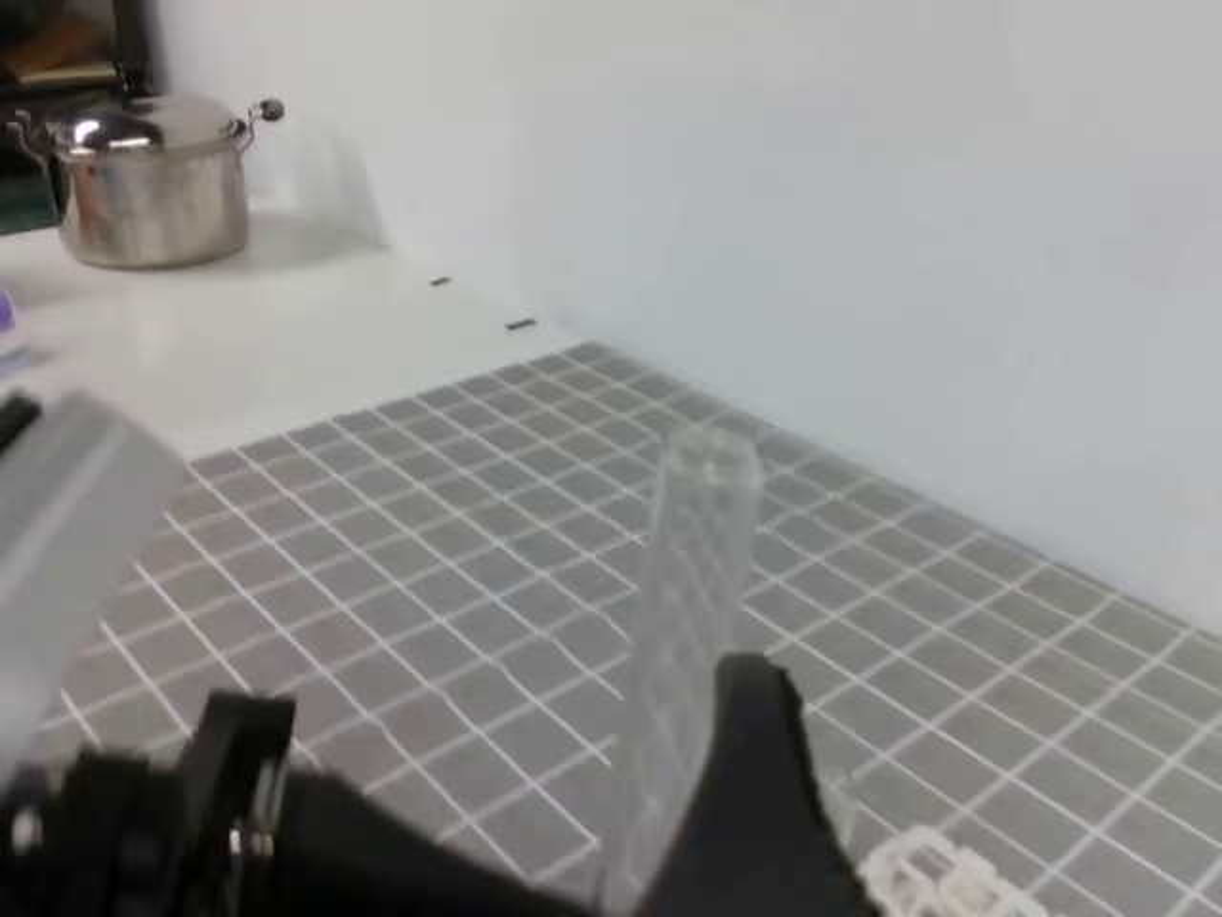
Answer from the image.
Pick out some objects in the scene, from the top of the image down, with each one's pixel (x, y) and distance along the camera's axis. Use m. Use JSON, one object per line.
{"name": "stainless steel pot", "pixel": [153, 182], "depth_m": 1.211}
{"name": "white plastic part", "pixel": [919, 872], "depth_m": 0.462}

